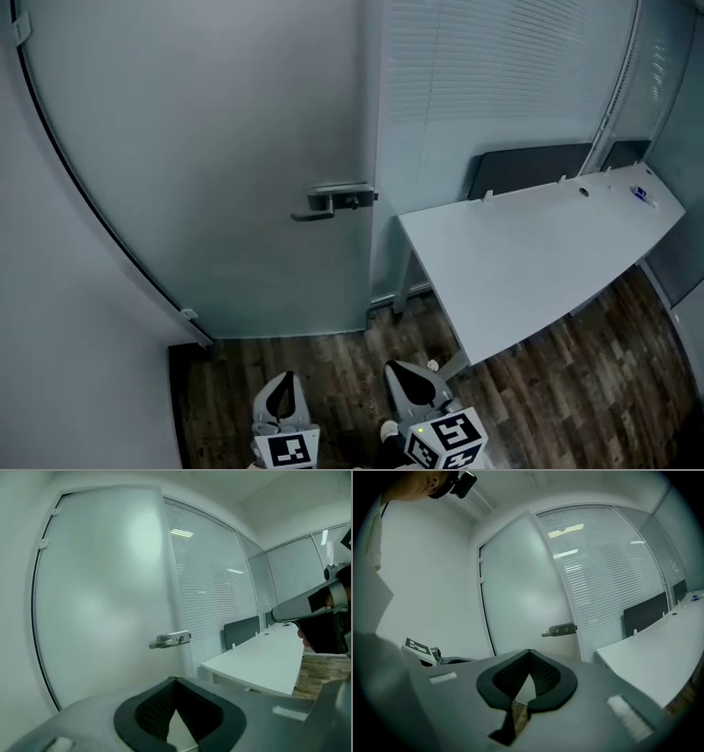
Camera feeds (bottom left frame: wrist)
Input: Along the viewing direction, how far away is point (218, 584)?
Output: 98.0 cm
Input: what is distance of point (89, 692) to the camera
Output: 40.3 cm
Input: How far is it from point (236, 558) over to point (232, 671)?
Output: 130.4 cm
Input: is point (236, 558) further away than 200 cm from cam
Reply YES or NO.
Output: NO
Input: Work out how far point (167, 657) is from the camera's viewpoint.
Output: 66.4 cm
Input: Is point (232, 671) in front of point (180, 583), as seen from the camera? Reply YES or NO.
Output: YES
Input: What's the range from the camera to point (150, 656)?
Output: 61.1 cm
